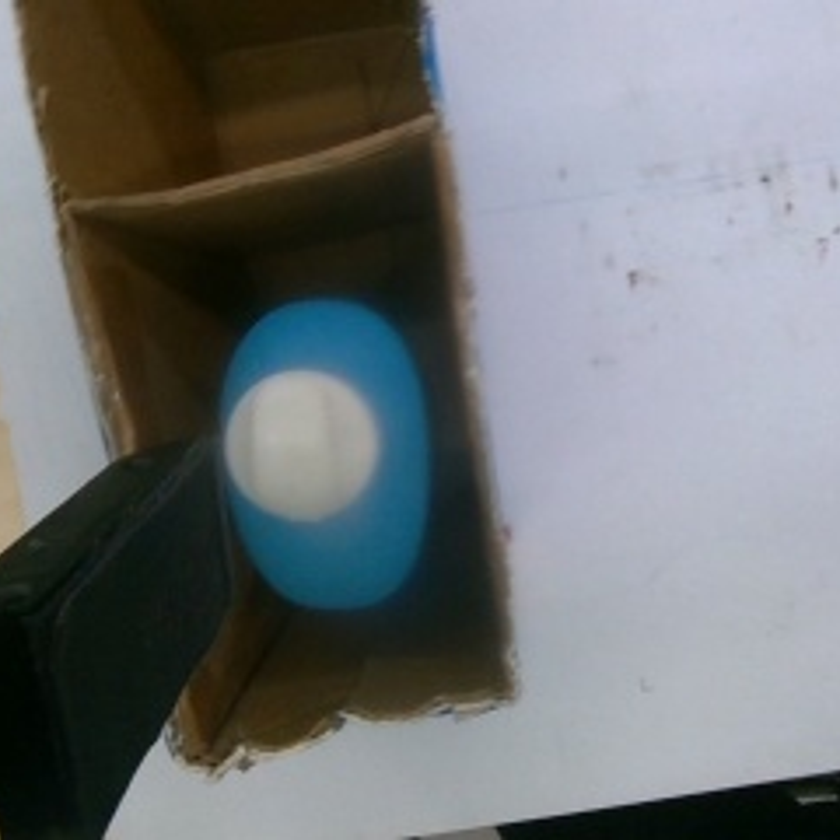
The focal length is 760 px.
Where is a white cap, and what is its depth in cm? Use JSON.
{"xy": [299, 428], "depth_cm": 15.8}
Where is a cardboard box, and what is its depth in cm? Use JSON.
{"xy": [243, 138], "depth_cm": 34.2}
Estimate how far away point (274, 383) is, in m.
0.159
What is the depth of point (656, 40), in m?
0.346
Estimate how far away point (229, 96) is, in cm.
34.0
